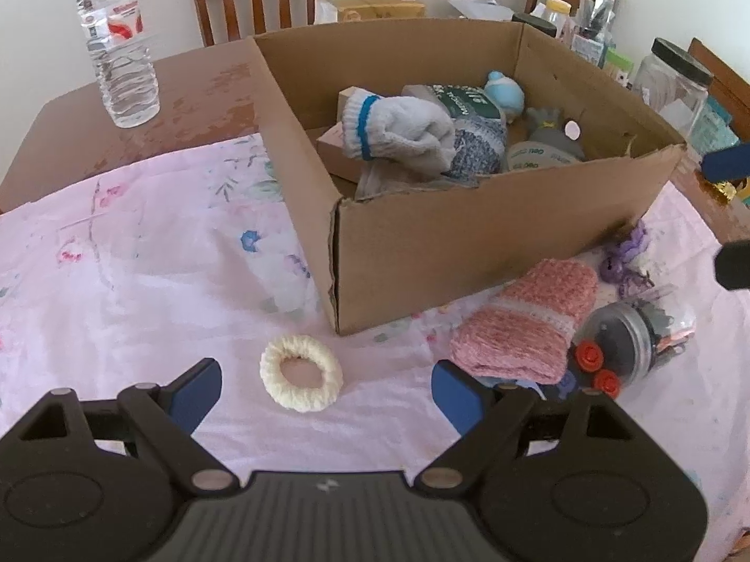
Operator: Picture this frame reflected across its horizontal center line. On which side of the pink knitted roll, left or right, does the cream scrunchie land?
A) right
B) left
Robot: B) left
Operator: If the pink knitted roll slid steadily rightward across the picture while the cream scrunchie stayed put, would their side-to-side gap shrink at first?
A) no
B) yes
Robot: A) no
